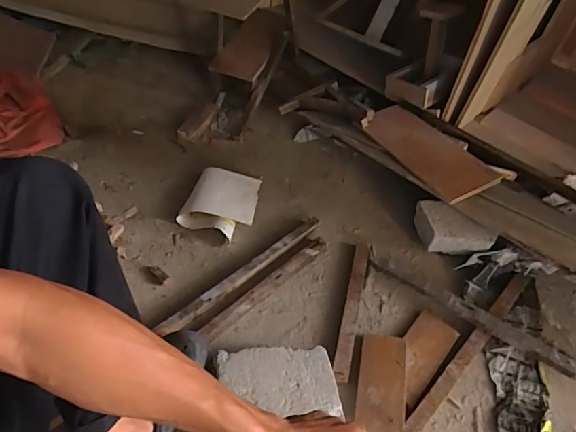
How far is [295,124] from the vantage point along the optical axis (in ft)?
4.348

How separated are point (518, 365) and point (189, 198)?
0.810 meters

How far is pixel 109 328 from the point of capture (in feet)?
1.082

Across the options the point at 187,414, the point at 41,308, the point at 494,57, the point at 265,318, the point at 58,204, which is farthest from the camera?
the point at 494,57

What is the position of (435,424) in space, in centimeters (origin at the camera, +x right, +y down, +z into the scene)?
(26.8, 38.1, 77.9)

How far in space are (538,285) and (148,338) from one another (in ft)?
3.191

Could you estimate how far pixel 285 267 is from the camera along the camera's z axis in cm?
94.7

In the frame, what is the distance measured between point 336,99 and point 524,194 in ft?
1.935

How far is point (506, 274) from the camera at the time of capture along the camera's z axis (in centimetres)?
100.4

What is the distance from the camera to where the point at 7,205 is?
1.398 ft

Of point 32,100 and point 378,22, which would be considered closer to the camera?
point 32,100

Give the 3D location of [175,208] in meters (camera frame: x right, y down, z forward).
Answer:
(-0.274, -0.017, 1.041)

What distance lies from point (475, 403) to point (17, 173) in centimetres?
84.0

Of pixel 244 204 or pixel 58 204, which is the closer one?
pixel 58 204

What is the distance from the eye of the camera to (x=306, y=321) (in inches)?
35.28

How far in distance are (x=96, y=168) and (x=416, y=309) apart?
0.867m

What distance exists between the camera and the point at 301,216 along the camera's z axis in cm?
109.0

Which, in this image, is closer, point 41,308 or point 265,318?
point 41,308

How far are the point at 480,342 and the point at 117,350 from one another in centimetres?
77.0

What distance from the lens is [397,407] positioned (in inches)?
29.73

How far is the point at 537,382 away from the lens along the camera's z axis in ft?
2.764

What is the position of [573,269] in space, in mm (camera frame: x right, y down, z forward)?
(597, 111, 894)

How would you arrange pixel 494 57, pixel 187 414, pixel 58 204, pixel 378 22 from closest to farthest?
pixel 187 414 < pixel 58 204 < pixel 494 57 < pixel 378 22
